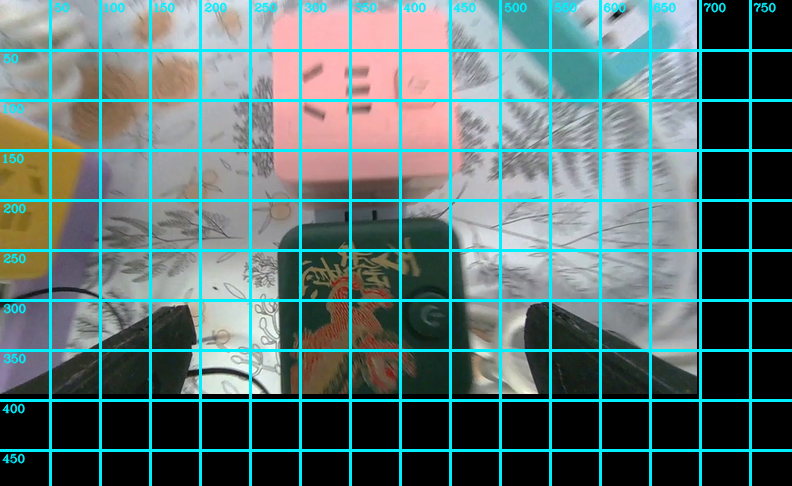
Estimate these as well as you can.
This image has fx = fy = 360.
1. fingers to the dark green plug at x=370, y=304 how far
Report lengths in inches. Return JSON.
{"answer_in": 0.4}
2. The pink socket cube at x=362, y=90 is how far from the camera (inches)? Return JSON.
{"answer_in": 4.5}
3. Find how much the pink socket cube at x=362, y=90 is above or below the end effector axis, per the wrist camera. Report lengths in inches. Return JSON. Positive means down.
{"down_in": -2.1}
